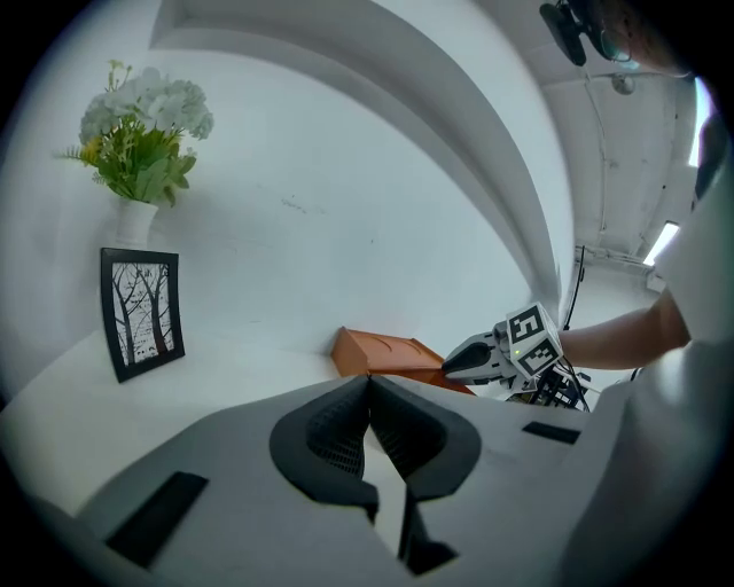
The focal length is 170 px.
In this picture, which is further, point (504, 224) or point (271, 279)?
point (504, 224)

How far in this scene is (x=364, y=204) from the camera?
373 millimetres

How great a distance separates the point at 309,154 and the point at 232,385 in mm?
447

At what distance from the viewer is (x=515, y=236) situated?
79.1 centimetres

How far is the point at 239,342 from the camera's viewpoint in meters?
0.313

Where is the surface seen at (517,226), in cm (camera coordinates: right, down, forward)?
(83.6, -37.2, 76.9)

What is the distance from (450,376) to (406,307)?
251mm

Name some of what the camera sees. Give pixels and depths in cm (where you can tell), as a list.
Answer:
- white vase [134,218]
- container [384,352]: 38.6 cm

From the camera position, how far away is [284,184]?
11.34 inches

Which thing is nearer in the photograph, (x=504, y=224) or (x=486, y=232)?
(x=486, y=232)

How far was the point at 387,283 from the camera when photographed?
45.3 centimetres

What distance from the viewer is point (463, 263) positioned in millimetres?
592

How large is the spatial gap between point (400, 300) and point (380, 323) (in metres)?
0.088

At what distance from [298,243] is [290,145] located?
20.8 centimetres

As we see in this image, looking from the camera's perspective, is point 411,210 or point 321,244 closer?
point 321,244

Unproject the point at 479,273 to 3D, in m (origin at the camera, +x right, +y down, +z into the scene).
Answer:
(0.470, -0.080, 0.665)

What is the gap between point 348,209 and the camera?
35.8cm

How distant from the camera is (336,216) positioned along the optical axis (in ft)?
1.153
